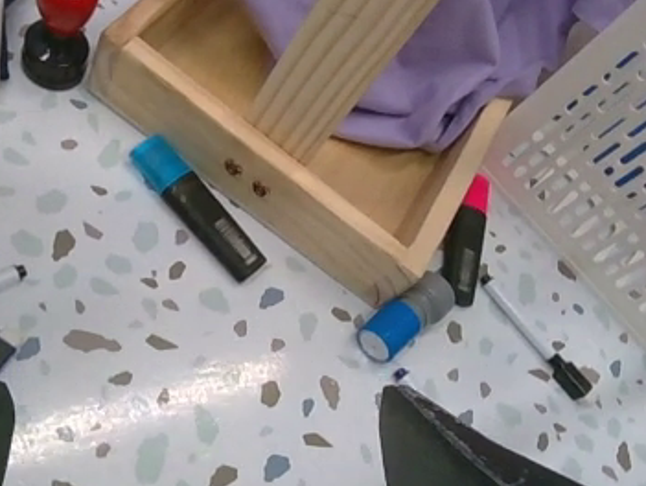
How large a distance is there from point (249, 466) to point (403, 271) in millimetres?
145

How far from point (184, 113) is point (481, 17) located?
20.6cm

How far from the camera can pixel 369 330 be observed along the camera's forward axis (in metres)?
0.439

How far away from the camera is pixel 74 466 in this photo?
0.346 meters

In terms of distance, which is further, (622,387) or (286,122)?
(622,387)

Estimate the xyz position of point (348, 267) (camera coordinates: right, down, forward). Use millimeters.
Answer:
(15, 16, 455)

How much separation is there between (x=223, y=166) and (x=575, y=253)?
28.5 centimetres

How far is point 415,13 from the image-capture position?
0.339 metres

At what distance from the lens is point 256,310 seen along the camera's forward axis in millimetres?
434

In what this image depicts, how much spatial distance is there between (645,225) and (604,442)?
0.152 m

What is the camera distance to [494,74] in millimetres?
529

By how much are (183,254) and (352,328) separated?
0.117 meters

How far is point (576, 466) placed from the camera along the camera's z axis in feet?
1.604

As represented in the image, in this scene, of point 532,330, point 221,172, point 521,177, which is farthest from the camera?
point 521,177

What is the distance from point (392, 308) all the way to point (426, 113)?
0.149m

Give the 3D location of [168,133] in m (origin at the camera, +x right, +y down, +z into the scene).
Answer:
(-0.097, -0.068, 0.443)

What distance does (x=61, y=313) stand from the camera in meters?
0.377

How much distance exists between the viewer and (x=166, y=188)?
1.406ft

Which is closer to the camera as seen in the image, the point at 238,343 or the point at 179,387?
the point at 179,387

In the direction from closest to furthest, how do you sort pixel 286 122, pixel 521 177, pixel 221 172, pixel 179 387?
pixel 179 387
pixel 286 122
pixel 221 172
pixel 521 177

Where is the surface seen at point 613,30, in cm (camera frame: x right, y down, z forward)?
(17.5, -12.9, 46.5)

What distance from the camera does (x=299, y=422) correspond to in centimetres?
41.2

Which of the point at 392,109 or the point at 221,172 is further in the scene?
the point at 392,109
